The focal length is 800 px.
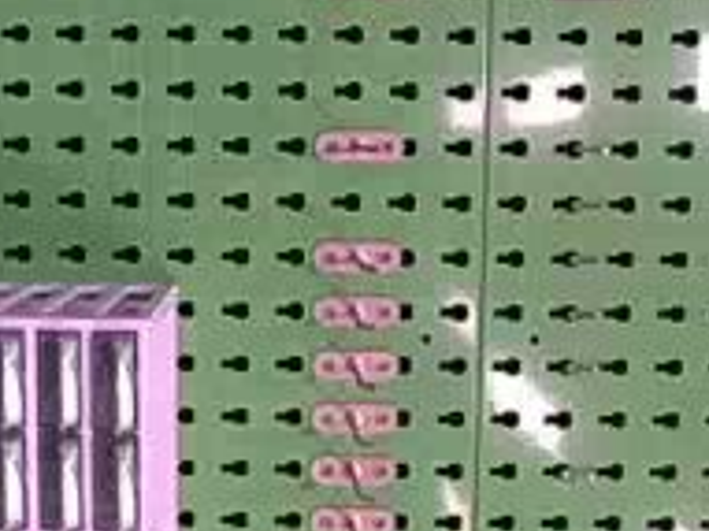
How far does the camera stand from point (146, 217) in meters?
0.715

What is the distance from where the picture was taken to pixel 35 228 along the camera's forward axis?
0.707 m

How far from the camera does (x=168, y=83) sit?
698 millimetres

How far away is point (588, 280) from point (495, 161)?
0.139 m

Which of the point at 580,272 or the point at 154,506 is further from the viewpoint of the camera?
the point at 580,272

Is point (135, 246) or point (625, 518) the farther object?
point (625, 518)

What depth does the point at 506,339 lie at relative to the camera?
76.4 centimetres

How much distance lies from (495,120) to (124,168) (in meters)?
0.338

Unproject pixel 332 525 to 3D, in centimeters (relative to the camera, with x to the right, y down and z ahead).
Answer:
(-2.4, 24.3, 77.7)

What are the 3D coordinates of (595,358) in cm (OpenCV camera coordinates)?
(21.9, 8.3, 77.3)

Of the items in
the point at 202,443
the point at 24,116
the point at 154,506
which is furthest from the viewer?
the point at 202,443

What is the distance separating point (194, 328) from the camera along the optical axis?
28.95 inches

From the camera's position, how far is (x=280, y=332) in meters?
0.744

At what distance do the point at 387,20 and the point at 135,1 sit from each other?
0.227 m

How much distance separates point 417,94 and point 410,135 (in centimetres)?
3.7

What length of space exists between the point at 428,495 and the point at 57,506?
0.346 meters

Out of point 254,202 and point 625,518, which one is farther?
point 625,518

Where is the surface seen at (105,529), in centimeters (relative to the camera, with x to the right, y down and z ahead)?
(-18.7, 19.7, 60.0)

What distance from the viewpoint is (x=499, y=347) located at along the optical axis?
76.5 cm

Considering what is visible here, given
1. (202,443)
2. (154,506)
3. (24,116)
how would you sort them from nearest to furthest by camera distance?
(154,506)
(24,116)
(202,443)

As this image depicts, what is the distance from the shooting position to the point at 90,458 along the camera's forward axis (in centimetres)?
58.6

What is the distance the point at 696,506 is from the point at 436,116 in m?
0.441

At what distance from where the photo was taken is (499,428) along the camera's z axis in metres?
0.776
